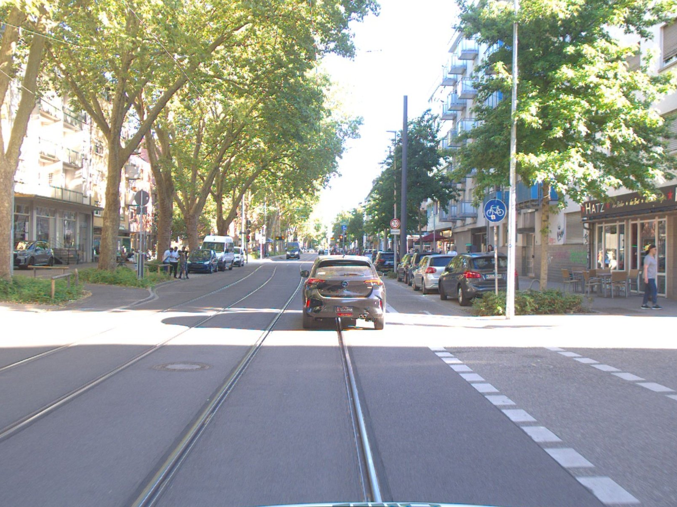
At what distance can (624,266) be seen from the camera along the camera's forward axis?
24.9 m

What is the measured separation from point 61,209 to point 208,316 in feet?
139

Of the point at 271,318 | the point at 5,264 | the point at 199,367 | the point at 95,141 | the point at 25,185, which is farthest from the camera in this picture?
the point at 95,141

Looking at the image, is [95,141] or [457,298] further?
[95,141]

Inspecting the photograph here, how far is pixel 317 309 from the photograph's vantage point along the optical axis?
513 inches

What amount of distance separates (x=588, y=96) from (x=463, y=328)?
23.3ft

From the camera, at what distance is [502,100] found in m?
17.3

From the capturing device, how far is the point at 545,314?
17211mm

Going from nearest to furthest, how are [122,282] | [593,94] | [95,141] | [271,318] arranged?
[271,318] < [593,94] < [122,282] < [95,141]

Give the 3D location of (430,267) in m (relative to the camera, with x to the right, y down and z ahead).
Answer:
(3.57, 0.53, 26.46)

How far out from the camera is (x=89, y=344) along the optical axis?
1144 centimetres

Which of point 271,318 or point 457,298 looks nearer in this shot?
point 271,318

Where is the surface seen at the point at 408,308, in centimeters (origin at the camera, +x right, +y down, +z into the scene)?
(197, 148, 1926)

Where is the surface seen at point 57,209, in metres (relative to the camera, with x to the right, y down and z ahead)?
(-21.84, -3.26, 53.50)

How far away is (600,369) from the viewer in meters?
8.99

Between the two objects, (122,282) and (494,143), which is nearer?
(494,143)

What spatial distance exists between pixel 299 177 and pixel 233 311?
54.4 metres

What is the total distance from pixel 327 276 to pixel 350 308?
0.74 metres

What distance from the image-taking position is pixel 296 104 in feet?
106

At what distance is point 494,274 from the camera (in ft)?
67.6

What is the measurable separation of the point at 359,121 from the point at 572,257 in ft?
137

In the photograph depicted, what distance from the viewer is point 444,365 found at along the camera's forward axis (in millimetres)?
9437

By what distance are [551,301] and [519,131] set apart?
4411mm
